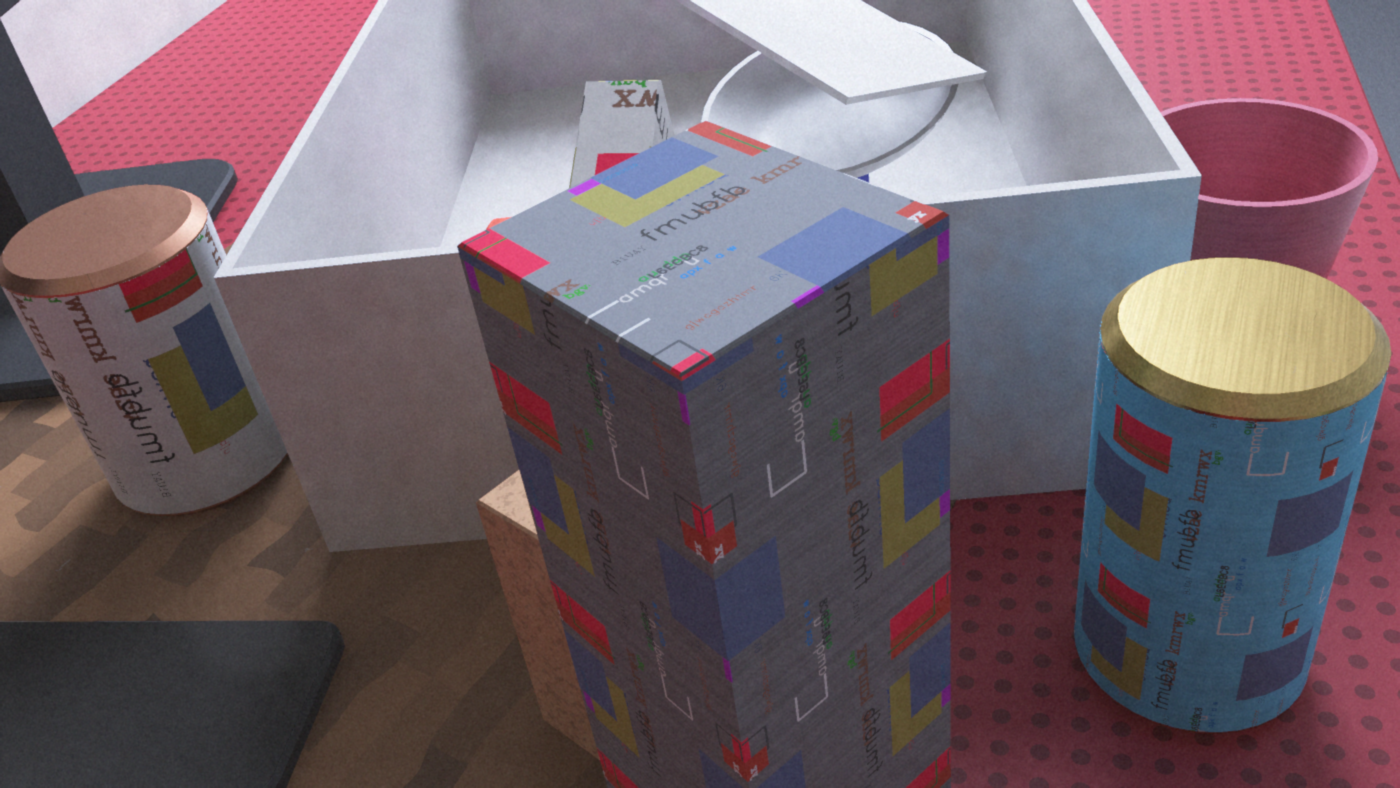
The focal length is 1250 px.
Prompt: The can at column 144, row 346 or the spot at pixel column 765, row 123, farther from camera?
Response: The spot at pixel column 765, row 123

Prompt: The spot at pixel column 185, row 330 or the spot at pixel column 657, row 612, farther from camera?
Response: The spot at pixel column 185, row 330

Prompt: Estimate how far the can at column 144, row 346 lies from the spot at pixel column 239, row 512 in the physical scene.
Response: About 3.1 inches

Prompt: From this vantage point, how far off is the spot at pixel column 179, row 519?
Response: About 19.2 inches

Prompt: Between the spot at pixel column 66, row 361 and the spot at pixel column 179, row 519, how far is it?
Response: About 3.1 inches

